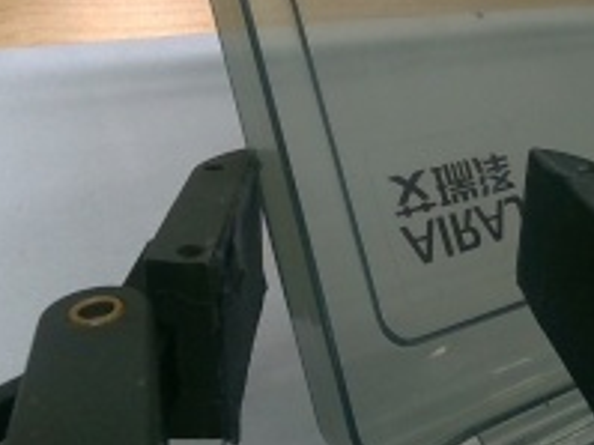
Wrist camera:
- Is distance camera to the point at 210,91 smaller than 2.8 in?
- No
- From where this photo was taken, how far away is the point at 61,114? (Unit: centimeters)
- Roughly 14.9 cm
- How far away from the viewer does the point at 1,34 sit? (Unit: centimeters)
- Roughly 18.8 cm
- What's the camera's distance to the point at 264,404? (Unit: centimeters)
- Roughly 11.9 cm
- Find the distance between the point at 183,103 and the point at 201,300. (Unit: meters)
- Roughly 0.096 m
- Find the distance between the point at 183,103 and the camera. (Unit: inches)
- Roughly 6.3 in
